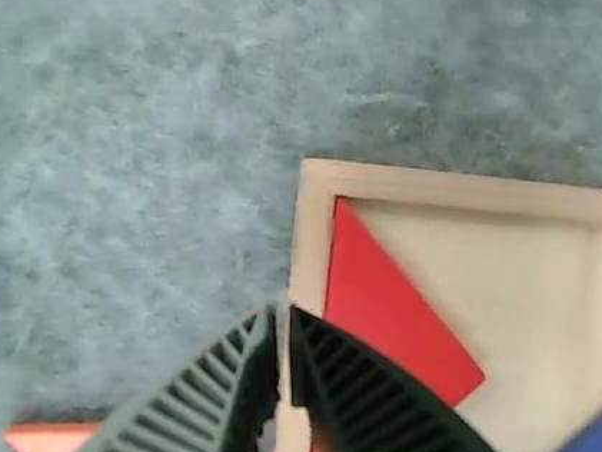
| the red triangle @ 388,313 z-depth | 18.2 centimeters |
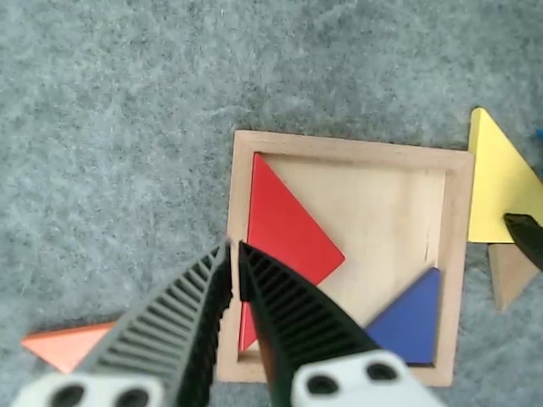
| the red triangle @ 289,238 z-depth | 18.6 centimeters |
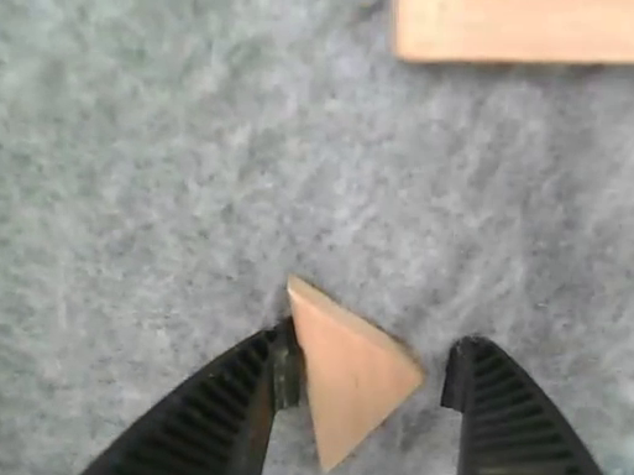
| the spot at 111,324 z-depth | 11.6 centimeters |
